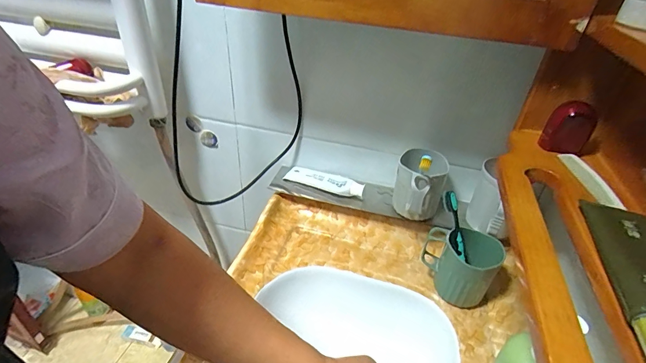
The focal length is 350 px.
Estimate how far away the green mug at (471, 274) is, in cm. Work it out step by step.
Edge pixels: (420, 259), (505, 259)
Physical size ≈ 13.8 cm
Size in pixels = 505 - 420 = 85 px
Depth = focal length * physical size / size in pixels = 350 * 13.8 / 85 = 56.8 cm
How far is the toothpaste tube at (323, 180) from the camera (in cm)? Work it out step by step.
Edge pixels: (288, 171), (363, 192)
Physical size ≈ 15.9 cm
Size in pixels = sqrt((363 - 288)^2 + (192 - 171)^2) = 78 px
Depth = focal length * physical size / size in pixels = 350 * 15.9 / 78 = 71.3 cm
